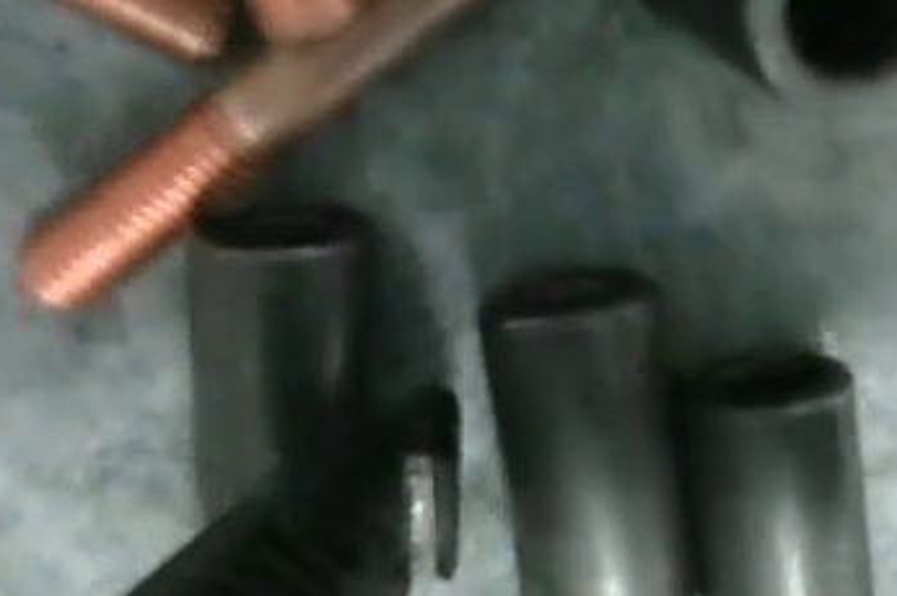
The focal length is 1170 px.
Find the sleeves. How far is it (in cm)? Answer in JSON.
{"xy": [584, 452], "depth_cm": 11.1}
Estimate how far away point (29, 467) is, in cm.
12.3
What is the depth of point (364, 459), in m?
0.108
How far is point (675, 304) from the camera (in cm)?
12.1
